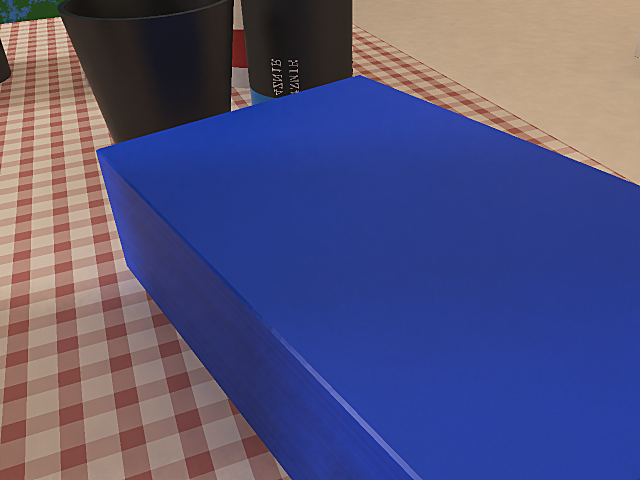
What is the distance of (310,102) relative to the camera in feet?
0.841

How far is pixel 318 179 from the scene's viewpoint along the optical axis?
198 millimetres

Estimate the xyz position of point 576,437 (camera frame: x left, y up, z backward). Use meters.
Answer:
(-0.048, -0.037, -0.111)

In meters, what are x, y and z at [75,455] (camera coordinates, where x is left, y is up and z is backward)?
(0.073, -0.064, -0.178)

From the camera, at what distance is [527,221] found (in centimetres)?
17.3

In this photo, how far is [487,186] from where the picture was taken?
191mm

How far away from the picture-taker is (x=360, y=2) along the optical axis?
11.807ft

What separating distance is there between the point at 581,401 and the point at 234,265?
0.089 m

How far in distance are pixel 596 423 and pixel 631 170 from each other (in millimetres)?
1853

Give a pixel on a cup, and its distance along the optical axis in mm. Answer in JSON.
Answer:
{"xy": [153, 60], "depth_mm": 272}

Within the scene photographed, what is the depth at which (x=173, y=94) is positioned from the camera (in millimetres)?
286

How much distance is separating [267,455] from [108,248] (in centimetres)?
13.6

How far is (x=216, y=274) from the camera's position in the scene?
0.158 metres

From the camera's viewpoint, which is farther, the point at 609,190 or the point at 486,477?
the point at 609,190

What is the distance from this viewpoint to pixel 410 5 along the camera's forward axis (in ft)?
11.457

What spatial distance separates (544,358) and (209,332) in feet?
0.326

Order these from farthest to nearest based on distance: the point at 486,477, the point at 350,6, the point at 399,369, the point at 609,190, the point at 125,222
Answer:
the point at 350,6 → the point at 125,222 → the point at 609,190 → the point at 399,369 → the point at 486,477

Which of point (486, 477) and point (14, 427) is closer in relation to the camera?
point (486, 477)
